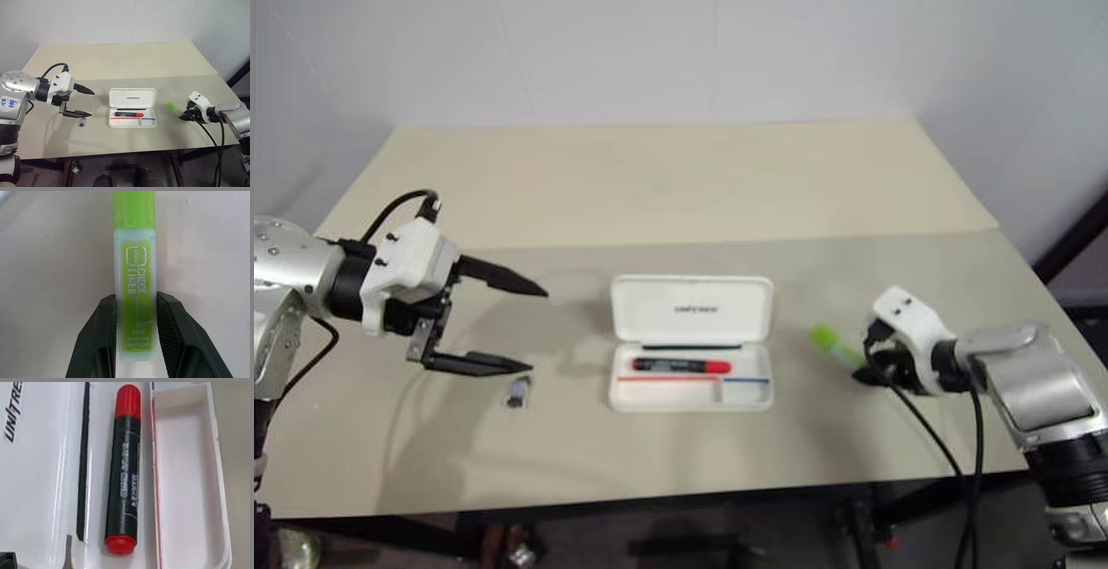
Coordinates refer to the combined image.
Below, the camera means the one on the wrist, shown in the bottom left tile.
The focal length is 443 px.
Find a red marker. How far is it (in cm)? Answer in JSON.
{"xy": [124, 468], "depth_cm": 26.4}
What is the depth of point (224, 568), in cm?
23.3
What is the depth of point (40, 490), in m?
0.250
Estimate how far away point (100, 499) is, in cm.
27.5
